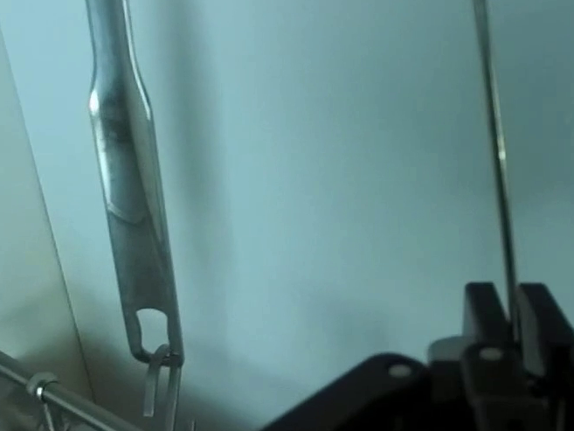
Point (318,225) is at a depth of 26.7 centimetres.
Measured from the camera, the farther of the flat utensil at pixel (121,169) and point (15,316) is point (15,316).
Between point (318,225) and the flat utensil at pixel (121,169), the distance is 8.6 centimetres.
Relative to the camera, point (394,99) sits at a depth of 22.2 centimetres.
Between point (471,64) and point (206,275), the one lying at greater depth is point (206,275).
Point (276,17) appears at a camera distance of 23.7 centimetres.
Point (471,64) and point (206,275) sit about 17.4 centimetres from each other.
